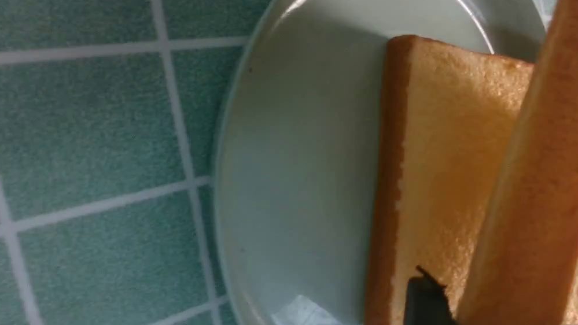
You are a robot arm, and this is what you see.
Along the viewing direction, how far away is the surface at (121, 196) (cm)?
13.3 centimeters
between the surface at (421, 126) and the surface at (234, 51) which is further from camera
The surface at (421, 126)
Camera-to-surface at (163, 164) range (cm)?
13.7 centimeters
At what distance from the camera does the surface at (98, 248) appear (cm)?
13.1 centimeters
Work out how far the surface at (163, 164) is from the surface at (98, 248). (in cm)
2.6 centimeters
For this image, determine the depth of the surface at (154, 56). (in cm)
13.2 centimeters
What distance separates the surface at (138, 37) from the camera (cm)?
12.9 centimeters
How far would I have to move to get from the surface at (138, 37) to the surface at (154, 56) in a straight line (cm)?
0.6 centimeters
